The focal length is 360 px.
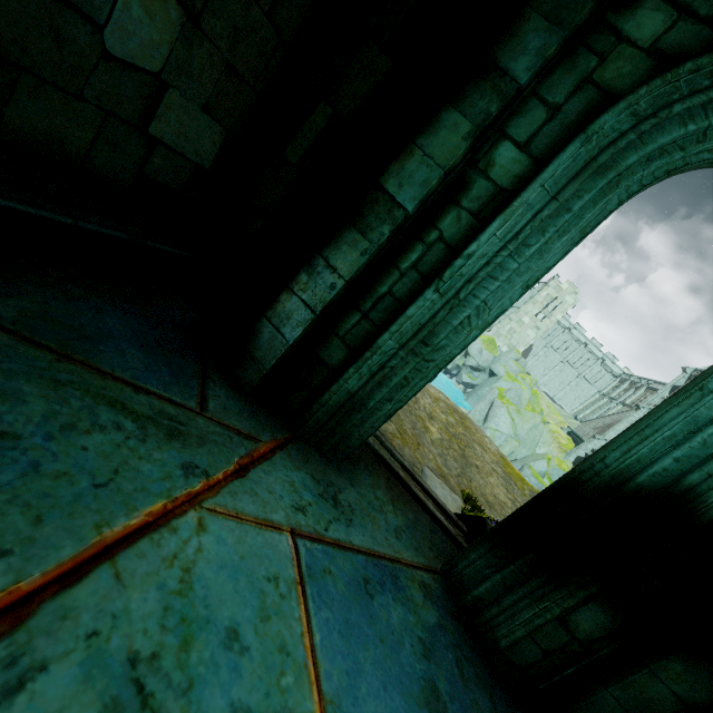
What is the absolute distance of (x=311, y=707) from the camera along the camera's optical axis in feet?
5.27

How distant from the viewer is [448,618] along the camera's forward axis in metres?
2.78

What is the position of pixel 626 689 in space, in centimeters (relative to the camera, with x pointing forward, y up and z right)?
(242, -226, 184)

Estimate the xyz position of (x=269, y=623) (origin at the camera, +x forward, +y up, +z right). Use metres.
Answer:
(1.75, -1.31, -0.43)

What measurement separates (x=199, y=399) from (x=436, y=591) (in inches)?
95.9

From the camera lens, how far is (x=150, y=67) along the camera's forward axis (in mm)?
2686

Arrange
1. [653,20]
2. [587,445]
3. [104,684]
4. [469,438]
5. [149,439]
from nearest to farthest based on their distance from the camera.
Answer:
1. [104,684]
2. [149,439]
3. [653,20]
4. [469,438]
5. [587,445]

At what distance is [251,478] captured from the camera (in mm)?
2375

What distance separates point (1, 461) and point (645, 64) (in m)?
4.05

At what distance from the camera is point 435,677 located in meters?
2.25

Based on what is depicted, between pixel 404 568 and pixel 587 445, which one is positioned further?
pixel 587 445

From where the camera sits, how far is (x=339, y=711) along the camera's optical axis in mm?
1683

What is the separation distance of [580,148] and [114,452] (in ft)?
11.0

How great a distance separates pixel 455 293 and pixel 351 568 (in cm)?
209

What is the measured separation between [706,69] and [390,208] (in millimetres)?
2030

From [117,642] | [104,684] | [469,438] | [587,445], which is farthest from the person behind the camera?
[587,445]

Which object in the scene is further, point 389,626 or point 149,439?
point 389,626

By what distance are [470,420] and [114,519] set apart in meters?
15.7

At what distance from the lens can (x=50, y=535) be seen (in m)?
1.39

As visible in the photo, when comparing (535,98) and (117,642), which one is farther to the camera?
(535,98)

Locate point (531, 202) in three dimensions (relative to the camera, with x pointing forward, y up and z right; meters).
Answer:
(2.48, 1.07, 1.22)

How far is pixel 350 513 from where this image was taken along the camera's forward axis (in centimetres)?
287

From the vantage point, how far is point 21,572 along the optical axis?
1261 millimetres
